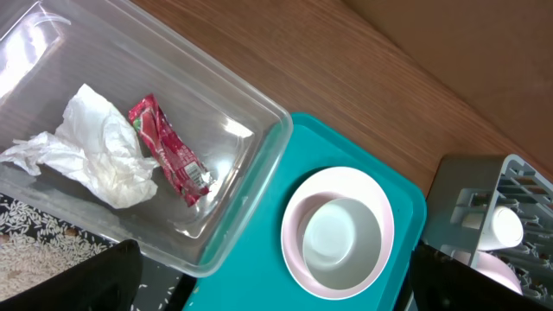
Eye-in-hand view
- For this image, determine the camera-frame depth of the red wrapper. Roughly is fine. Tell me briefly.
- About 13 inches.
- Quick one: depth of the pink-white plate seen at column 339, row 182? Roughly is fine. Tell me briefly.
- I'd say 16 inches.
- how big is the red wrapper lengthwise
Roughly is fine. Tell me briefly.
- I'd guess 5 inches.
